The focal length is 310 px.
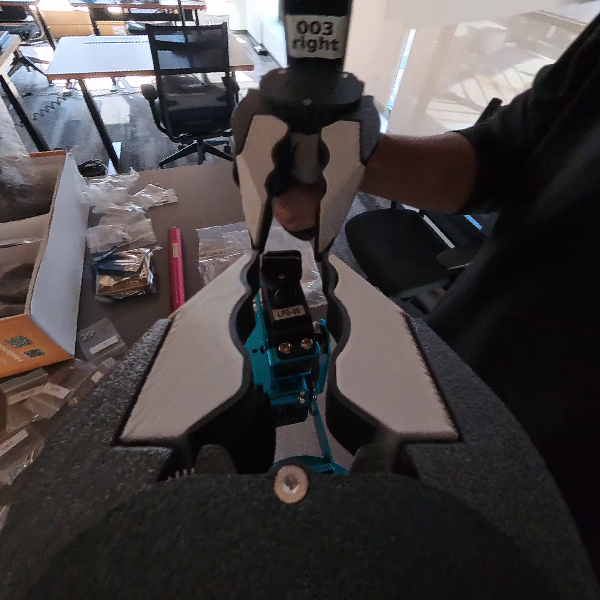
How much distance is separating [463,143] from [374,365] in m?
0.320

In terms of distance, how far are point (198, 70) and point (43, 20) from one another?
2.609 metres

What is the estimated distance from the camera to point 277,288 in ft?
0.481

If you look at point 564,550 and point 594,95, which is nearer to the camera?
point 564,550

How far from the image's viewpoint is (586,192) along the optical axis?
216mm

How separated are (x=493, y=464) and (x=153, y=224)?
549 mm

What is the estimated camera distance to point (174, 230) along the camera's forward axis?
47.1 centimetres

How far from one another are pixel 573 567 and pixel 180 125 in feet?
8.071

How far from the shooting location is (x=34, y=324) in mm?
298

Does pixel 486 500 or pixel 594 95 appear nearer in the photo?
pixel 486 500

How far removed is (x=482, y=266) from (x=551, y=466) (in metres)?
0.170

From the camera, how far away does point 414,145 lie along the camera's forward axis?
299 mm

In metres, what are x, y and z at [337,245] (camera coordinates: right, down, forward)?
(0.248, -0.374, 2.036)

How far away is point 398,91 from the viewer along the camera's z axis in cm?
211.4

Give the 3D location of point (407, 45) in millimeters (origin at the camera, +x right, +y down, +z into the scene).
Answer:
(708, -1686, 1953)

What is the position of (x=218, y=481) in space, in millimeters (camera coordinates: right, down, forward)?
(-14, 30, 53)

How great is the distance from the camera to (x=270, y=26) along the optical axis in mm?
4078

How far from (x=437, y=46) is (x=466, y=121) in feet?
1.634

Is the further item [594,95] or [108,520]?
[594,95]

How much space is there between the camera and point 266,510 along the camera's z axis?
0.050 metres

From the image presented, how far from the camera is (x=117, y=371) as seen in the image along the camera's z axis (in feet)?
0.251
